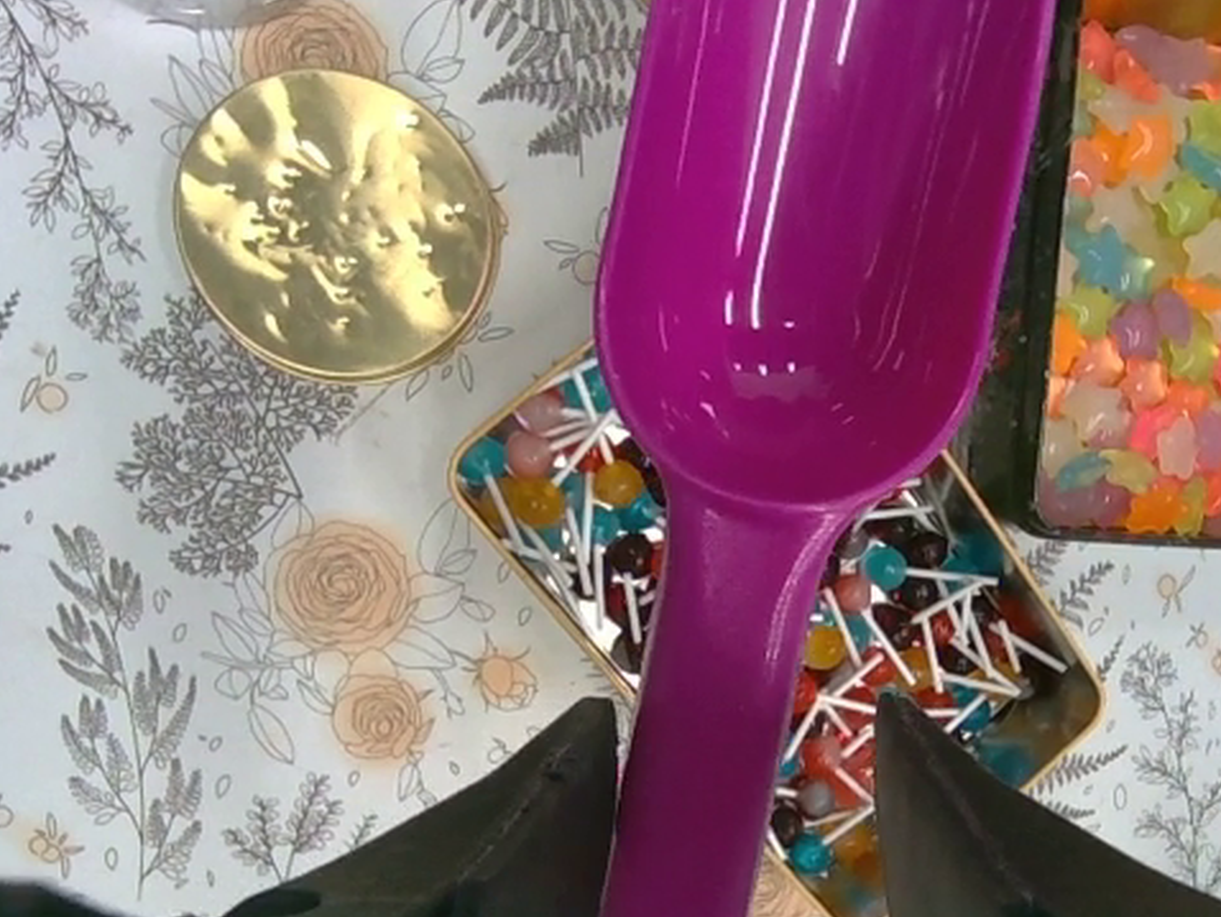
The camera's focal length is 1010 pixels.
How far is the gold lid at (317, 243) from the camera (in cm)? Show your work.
Actual span ≈ 8.1 cm
Edge pixels: (231, 330), (438, 123)
Apparent span = √((438 − 231)² + (330 − 123)²) = 293 px
Depth = focal length × actual span ÷ apparent span = 1010 × 8.1 ÷ 293 = 27.9 cm
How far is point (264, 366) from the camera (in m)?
0.284
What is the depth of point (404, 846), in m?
0.090
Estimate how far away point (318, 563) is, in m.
0.296
